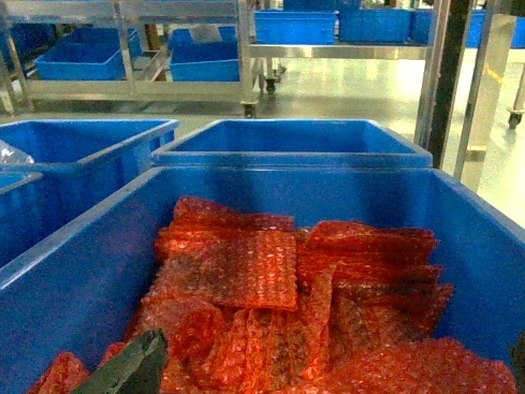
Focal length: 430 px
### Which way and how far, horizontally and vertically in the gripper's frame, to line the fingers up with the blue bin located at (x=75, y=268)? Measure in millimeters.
168 to the left / 98 down

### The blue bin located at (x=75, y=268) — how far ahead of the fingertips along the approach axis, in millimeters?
178

